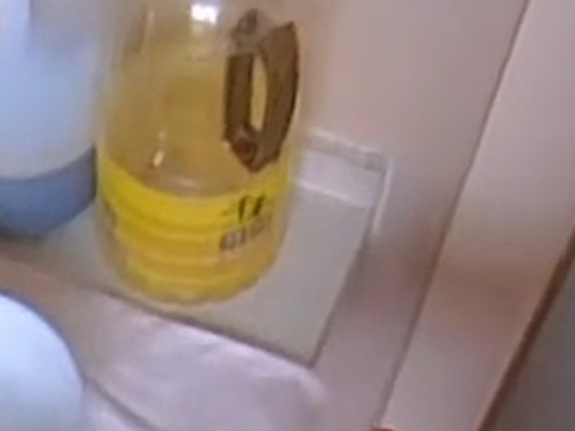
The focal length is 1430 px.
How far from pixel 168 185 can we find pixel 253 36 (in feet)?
0.331

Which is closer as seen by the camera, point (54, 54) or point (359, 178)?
point (54, 54)

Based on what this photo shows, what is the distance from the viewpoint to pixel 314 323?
91.6 centimetres

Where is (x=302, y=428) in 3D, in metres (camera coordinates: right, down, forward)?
(0.008, 0.116, 0.784)

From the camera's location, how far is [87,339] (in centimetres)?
79.6

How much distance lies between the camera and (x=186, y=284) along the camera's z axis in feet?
2.606

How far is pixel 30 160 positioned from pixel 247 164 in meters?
0.131

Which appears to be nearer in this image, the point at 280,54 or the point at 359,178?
the point at 280,54

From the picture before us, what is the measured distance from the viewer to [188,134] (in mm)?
813

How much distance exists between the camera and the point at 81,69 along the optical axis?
746mm

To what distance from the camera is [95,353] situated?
789mm

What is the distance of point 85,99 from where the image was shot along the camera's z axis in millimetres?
759

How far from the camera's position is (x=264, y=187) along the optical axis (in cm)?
74.7

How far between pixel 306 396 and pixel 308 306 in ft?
0.400

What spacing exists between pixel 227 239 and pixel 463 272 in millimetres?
181

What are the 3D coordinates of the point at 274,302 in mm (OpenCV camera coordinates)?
(-8, 55, 909)

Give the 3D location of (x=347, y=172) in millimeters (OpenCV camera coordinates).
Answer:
(36, -26, 870)

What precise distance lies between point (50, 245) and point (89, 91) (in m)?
0.120

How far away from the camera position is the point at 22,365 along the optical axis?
0.749 m

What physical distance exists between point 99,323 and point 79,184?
0.267ft
